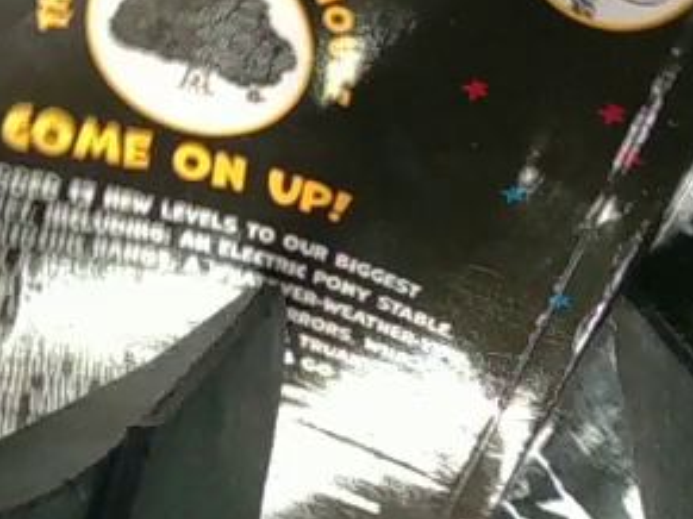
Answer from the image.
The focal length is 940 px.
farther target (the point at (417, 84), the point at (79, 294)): The point at (79, 294).
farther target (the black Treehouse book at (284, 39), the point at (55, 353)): The point at (55, 353).
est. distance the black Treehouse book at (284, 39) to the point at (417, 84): 0.7 inches.
